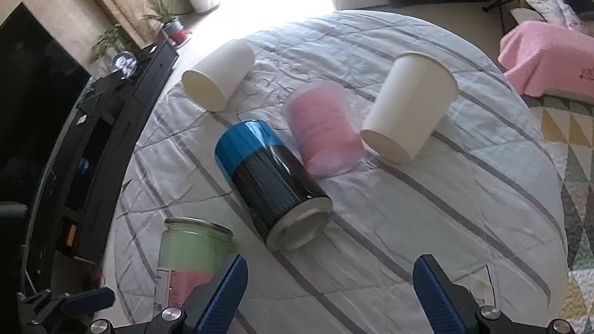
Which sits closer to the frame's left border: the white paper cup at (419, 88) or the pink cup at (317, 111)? The pink cup
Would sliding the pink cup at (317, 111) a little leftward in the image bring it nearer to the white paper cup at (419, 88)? No
